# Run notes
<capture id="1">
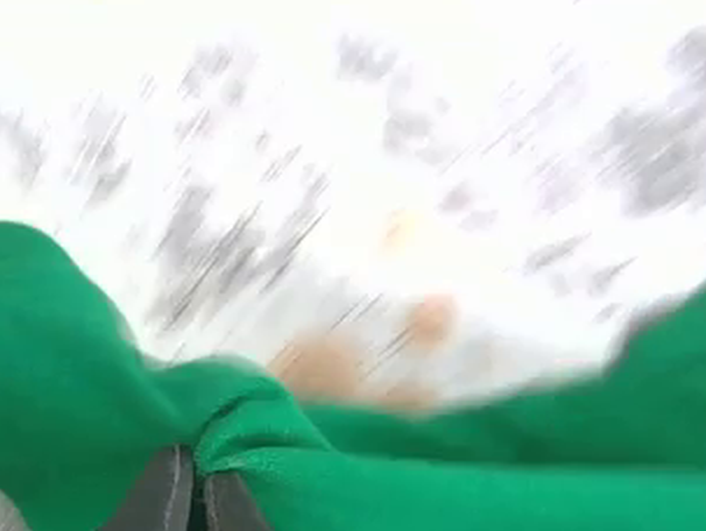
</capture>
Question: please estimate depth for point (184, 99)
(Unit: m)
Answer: 0.330 m

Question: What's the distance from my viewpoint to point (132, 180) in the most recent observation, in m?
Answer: 0.315 m

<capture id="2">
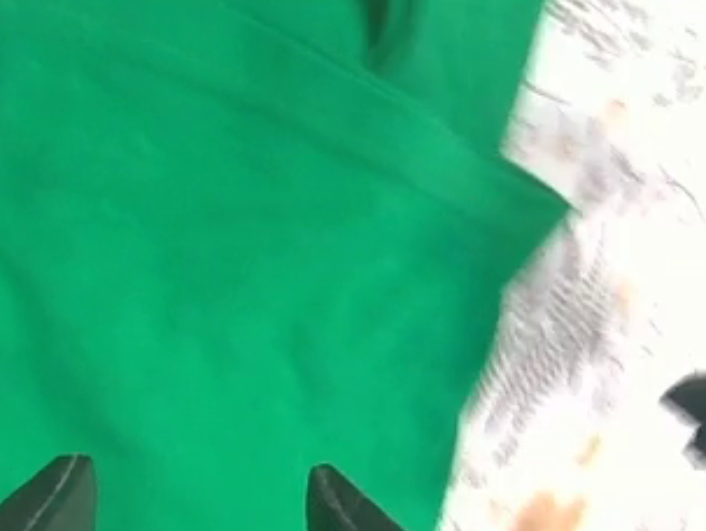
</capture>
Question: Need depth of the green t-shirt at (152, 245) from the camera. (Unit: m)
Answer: 0.237 m

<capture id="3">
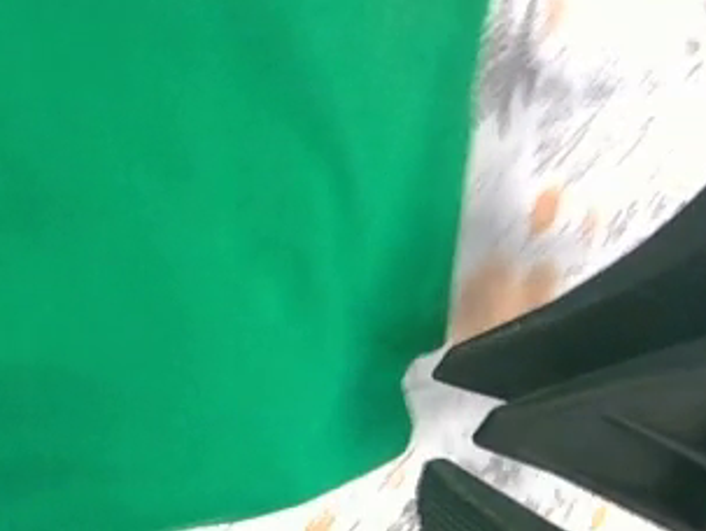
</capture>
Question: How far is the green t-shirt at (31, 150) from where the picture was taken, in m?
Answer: 0.195 m

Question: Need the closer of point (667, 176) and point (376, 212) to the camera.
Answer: point (376, 212)

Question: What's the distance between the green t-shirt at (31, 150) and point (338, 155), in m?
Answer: 0.091 m

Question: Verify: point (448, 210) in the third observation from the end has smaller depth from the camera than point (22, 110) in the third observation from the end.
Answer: nope

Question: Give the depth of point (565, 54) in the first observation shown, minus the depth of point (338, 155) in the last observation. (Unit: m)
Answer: 0.177 m

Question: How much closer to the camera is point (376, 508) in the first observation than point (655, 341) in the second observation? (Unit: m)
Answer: 0.257 m

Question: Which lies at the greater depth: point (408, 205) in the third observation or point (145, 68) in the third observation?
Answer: point (408, 205) in the third observation

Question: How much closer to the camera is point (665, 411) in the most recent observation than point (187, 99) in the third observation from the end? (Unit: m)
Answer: 0.056 m

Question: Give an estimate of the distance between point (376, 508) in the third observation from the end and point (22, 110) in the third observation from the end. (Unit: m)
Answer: 0.172 m

